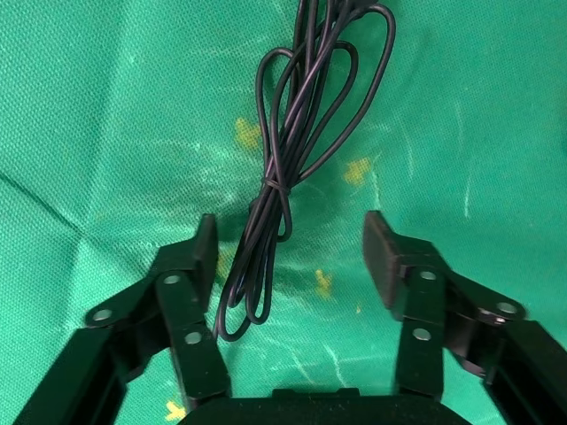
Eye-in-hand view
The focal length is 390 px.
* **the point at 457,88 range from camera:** 189 millimetres
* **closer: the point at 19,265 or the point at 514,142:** the point at 19,265
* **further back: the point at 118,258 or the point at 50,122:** the point at 118,258
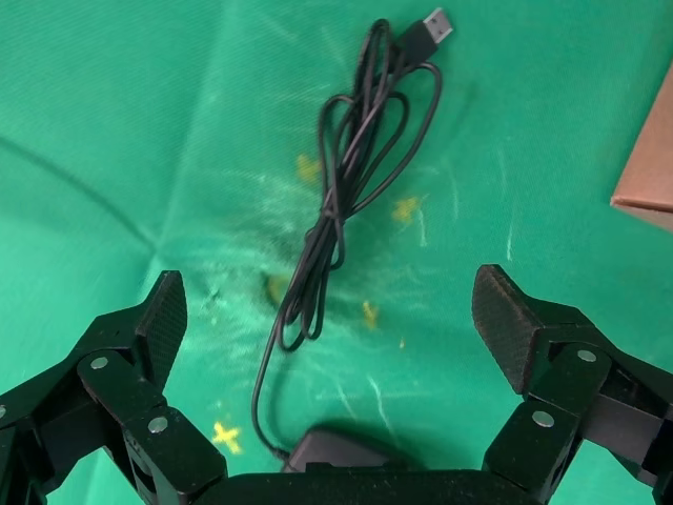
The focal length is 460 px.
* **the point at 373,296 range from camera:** 245 millimetres
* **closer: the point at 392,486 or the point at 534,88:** the point at 392,486
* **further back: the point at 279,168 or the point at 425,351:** the point at 425,351
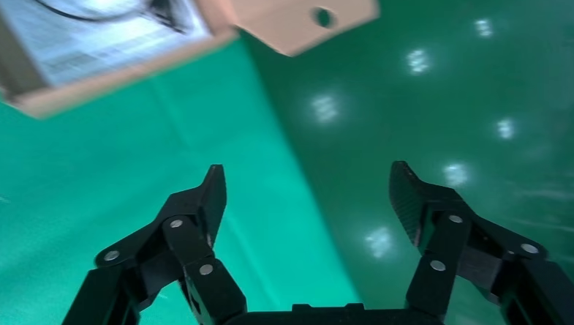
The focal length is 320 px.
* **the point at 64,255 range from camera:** 268 millimetres
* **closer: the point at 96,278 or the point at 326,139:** the point at 96,278
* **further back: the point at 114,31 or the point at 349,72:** the point at 349,72
